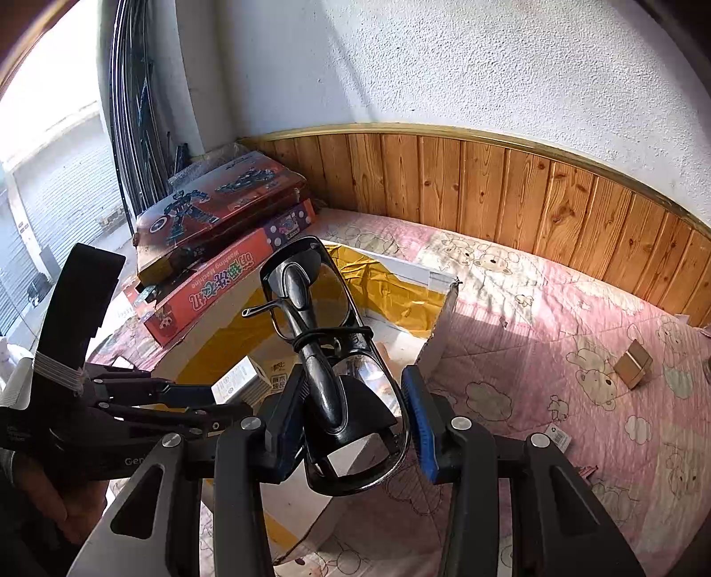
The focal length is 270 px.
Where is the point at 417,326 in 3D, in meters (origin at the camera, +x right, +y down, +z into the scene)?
(0.081, 0.034, 0.355)

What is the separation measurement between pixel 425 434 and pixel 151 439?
12.3 centimetres

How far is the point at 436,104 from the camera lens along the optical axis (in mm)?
414

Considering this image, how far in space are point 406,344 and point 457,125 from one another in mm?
424

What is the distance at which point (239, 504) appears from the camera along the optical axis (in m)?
0.04

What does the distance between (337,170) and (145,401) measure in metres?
0.66

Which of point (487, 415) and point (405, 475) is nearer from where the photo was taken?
point (405, 475)

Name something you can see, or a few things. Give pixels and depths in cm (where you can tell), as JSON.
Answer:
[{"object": "pink quilt", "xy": [556, 355], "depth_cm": 31.0}, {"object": "small brown cube", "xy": [633, 364]}]

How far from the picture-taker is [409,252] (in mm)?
524

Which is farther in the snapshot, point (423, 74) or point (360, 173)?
point (360, 173)

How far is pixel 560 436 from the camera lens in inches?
8.66

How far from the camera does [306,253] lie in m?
0.16

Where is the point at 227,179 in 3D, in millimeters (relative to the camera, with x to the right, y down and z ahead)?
(-356, -337, 648)

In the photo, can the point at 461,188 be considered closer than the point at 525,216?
No

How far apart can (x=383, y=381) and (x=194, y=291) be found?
457 millimetres

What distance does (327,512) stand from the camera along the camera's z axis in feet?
0.45

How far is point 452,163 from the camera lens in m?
0.48

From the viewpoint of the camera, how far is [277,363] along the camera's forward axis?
33.2cm
